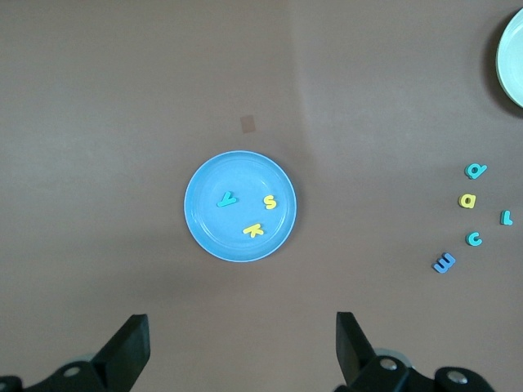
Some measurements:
Does the blue plate seen at [240, 196] measure less than 0.1 m from side to side? (Y/N)
N
Distance of the blue plate seen at [240, 196] from the lens (m)? Just the number.
0.575
